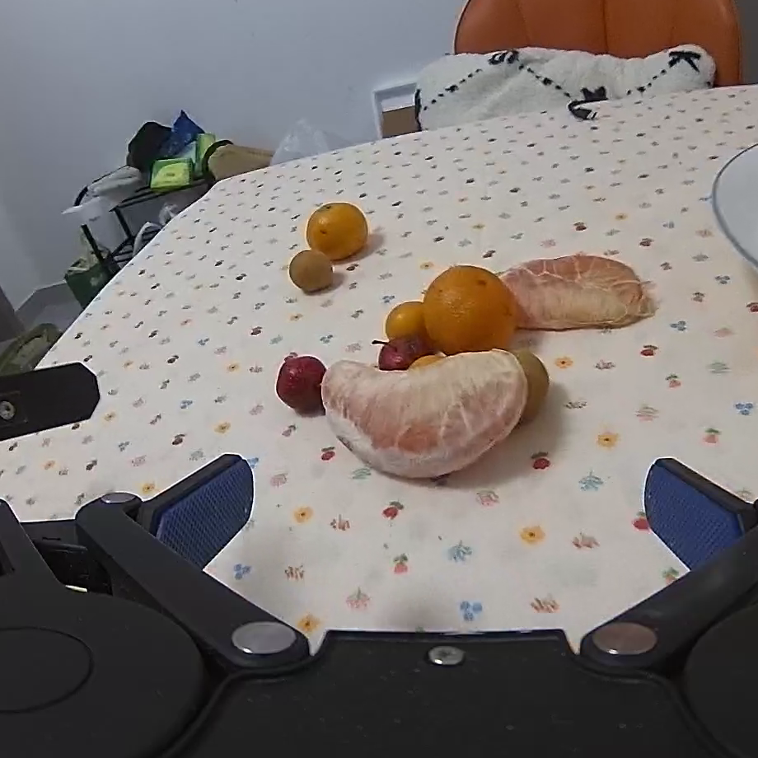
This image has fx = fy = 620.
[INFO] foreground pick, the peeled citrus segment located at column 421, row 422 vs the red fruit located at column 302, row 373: the peeled citrus segment
